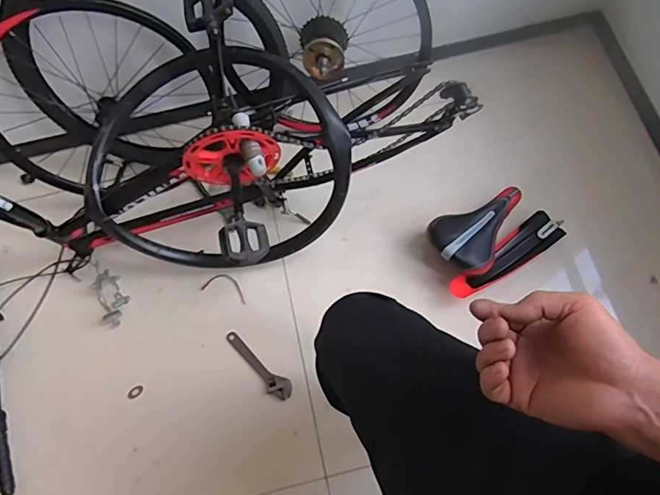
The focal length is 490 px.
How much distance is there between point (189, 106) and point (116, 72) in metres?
0.151

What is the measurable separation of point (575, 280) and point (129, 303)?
1.842m

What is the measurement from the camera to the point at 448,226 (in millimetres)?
1033

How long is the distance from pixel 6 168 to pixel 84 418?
2.150 ft

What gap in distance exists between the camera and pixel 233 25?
1.053 metres

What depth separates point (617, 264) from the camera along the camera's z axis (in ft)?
3.553

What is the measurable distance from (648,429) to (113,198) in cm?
98.8

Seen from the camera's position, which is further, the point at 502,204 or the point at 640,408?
the point at 502,204

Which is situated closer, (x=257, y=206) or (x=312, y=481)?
(x=312, y=481)

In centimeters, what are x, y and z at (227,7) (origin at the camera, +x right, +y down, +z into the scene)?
(-16.0, -38.1, 79.3)

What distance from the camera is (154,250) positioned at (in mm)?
1078

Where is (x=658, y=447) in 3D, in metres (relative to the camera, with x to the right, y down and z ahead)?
(0.231, 0.141, 0.326)

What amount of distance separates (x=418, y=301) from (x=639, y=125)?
0.630 metres

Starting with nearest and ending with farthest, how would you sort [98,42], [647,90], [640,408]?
[640,408] → [98,42] → [647,90]

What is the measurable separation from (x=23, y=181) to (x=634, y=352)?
1352 millimetres

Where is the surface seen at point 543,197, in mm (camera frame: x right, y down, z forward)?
(520, -122, 1149)

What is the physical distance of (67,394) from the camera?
1088 millimetres

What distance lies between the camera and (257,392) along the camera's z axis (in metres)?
1.050

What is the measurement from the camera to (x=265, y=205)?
3.831 ft

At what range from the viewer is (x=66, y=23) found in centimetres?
91.8

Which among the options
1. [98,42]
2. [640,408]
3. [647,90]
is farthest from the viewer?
[647,90]

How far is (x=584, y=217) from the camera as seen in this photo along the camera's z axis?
1078 mm

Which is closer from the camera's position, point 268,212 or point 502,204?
point 502,204
